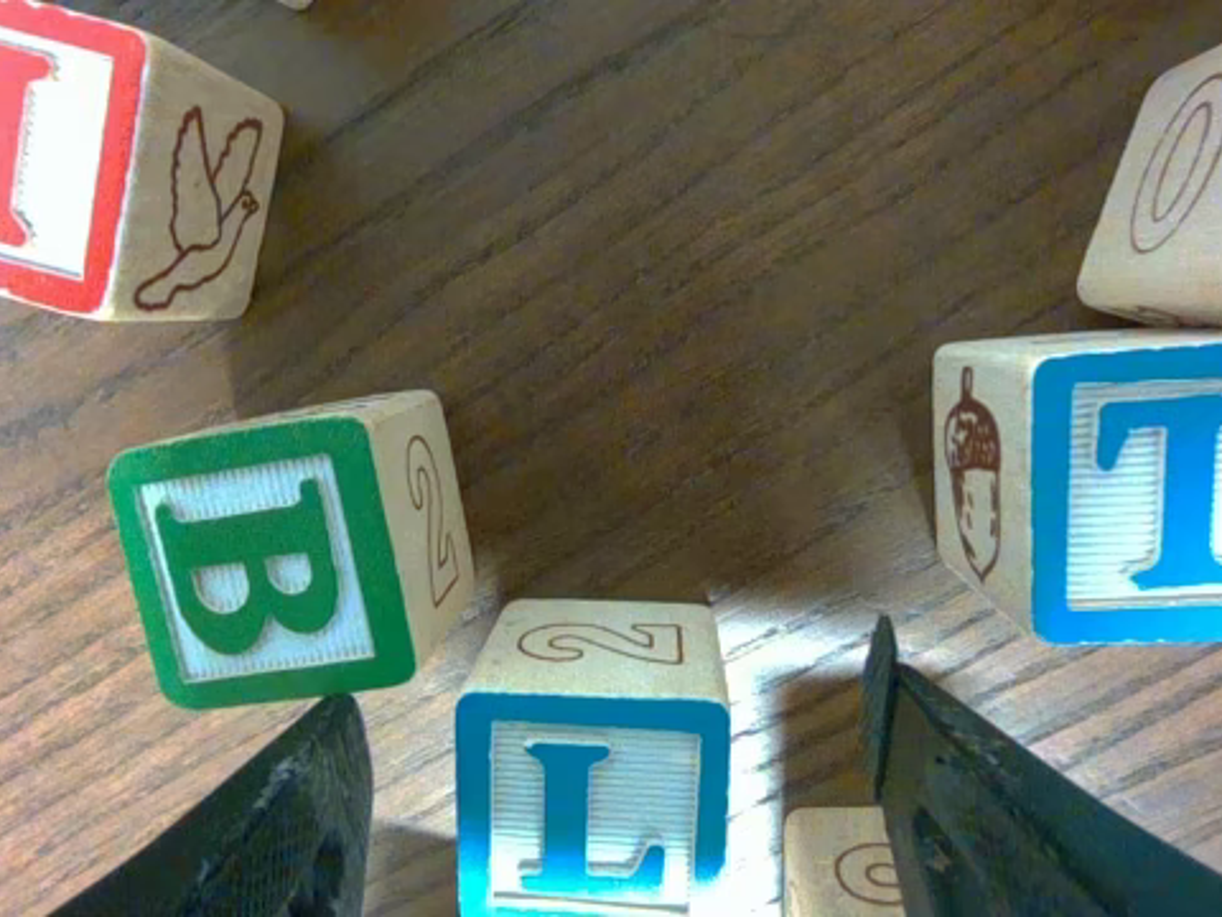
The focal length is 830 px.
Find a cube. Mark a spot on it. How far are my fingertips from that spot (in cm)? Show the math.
Where the fingertips would meet: at (598, 758), depth ≈ 9.5 cm
Cube: at (288, 510), depth ≈ 8.4 cm
Forward = object depth - fingertip depth = 8.4 - 9.5 = -1.1 cm
Right of the fingertips ≈ -3.2 cm
Down from the fingertips ≈ -2.9 cm
Distance = √(forward² + right² + down²) = √((-1.1)² + (-3.2)² + (-2.9)²) = 4.5 cm
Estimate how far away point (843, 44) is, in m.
0.104
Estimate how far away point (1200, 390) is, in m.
0.078
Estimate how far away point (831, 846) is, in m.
0.110
